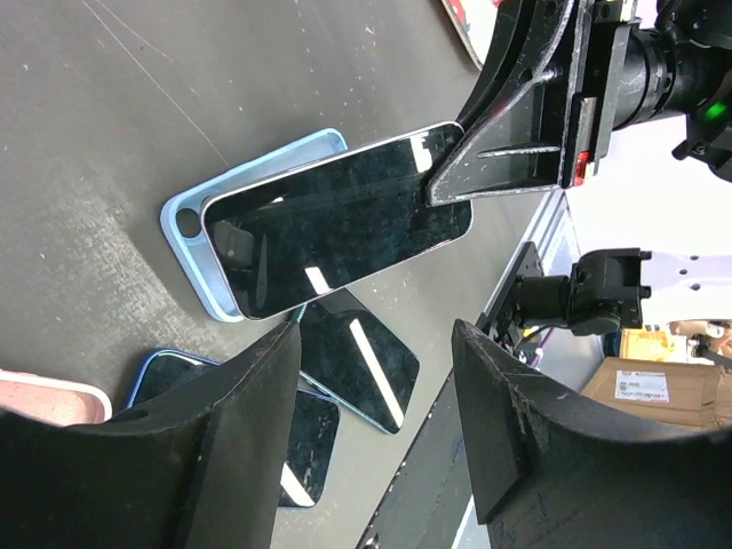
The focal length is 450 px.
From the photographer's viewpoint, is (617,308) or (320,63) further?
(617,308)

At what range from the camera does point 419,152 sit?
0.235m

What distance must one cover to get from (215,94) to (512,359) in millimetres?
233

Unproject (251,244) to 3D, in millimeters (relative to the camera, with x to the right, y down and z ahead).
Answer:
(-57, -15, 211)

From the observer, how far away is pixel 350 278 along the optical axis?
0.799 feet

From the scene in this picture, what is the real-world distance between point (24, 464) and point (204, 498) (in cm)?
3.4

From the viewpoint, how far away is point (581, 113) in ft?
0.772

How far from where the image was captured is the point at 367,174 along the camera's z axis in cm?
22.6

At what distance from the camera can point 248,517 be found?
90mm

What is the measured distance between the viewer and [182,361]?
0.737ft

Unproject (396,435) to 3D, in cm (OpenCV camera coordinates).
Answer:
(2.0, 13.4, 37.4)

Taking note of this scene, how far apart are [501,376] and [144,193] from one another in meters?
0.202

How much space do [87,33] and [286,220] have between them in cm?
12.7

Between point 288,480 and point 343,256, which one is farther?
point 288,480

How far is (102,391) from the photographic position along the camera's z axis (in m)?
0.203

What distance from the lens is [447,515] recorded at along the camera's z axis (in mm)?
416

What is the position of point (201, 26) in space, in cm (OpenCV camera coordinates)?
(-9.8, -14.3, 25.4)

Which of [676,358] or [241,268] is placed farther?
[676,358]

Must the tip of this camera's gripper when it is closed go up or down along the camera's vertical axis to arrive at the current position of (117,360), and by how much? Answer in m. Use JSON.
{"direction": "down", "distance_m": 0.021}

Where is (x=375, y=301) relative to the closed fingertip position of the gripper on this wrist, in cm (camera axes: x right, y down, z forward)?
(0.2, 0.2, 21.3)

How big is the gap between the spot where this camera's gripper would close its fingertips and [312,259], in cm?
9.0

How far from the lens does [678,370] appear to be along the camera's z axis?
790mm

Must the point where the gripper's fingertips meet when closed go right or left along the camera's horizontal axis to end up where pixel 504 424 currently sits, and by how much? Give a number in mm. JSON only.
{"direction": "right", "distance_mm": 25}

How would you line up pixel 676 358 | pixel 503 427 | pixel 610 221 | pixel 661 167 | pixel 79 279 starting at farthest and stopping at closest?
pixel 676 358
pixel 610 221
pixel 661 167
pixel 79 279
pixel 503 427

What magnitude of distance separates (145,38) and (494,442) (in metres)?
0.252

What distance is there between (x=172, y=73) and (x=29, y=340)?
0.494 feet

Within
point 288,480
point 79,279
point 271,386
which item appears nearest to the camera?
point 271,386
